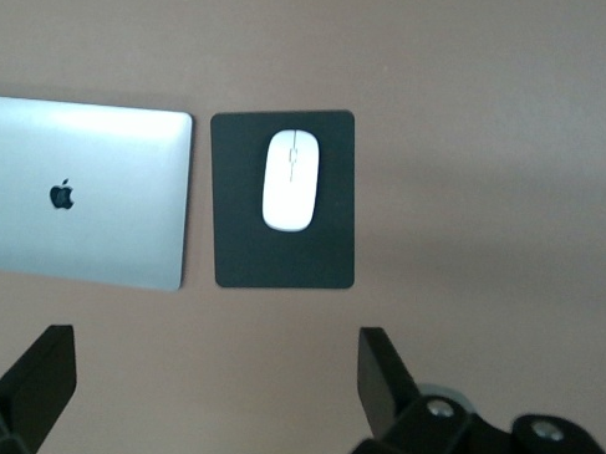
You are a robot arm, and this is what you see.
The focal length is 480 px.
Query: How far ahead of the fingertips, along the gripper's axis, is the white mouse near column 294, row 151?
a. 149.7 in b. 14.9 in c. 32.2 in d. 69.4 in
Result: b
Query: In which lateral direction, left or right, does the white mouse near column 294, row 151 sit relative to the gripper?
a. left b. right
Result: b
